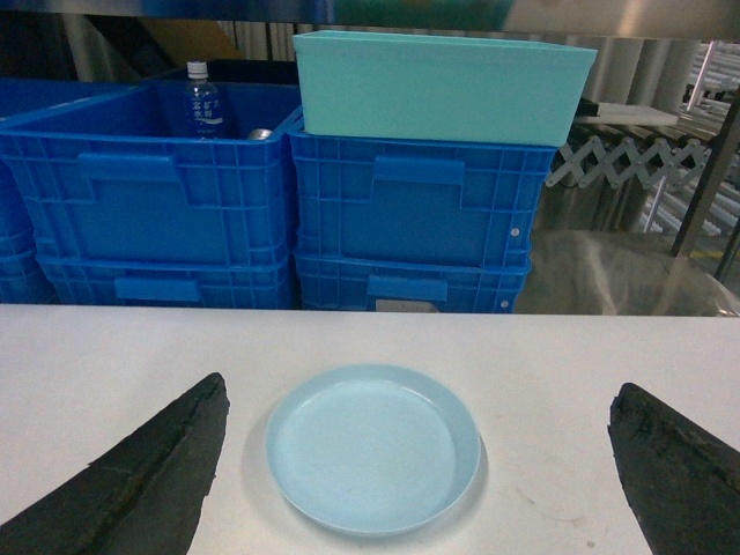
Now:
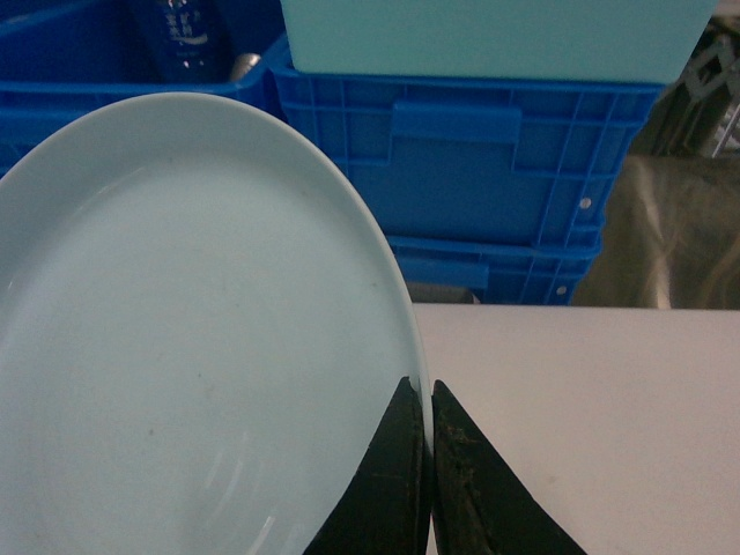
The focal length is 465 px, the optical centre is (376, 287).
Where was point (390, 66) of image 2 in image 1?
[373, 131]
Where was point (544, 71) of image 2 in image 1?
[477, 136]
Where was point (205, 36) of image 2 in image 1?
[221, 118]
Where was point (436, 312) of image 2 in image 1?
[407, 317]
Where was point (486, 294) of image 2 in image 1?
[446, 305]
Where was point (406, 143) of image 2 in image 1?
[383, 186]
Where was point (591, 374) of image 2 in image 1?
[527, 355]
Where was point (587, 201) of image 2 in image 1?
[516, 231]
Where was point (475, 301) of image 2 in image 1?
[438, 313]
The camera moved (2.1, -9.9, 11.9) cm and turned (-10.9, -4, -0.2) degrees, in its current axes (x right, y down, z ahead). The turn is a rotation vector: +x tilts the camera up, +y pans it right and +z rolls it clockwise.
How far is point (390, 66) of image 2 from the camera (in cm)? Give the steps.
Match in image 1: (373, 131)
Lens distortion: small
Corrected for the turn = (373, 131) rotated by (10.9, 4, 0.2) degrees = (408, 24)
Parallax in y = 24 - 66 = -42 px
Pixels from centre = 24 - 287 = -263 px
Depth = (focal length * move down - pixels from centre * move ahead) / parallax = (465 * (-9.9) - (-263) * 11.9) / (-42) = (-4603.5 - (-3129.7)) / (-42) = -1473.8 / (-42) = 35.1 cm
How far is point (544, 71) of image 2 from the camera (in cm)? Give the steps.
Match in image 1: (477, 136)
Lens distortion: small
Corrected for the turn = (477, 136) rotated by (10.9, 4, 0.2) degrees = (523, 27)
Parallax in y = 27 - 71 = -44 px
Pixels from centre = 27 - 287 = -260 px
Depth = (focal length * move down - pixels from centre * move ahead) / parallax = (465 * (-9.9) - (-260) * 11.9) / (-44) = (-4603.5 - (-3094)) / (-44) = -1509.5 / (-44) = 34.3 cm
